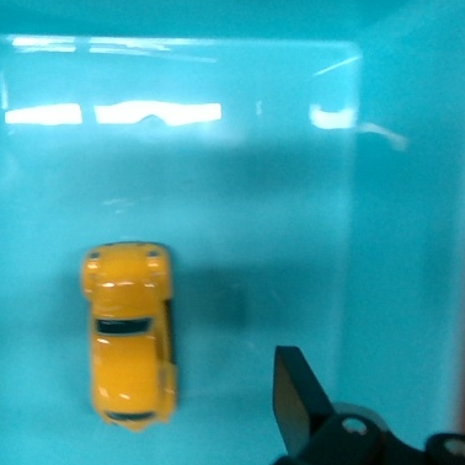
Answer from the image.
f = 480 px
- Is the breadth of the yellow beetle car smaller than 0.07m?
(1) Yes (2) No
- 1
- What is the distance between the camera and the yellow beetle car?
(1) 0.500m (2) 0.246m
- 2
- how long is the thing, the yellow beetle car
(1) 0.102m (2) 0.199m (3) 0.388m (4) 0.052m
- 1
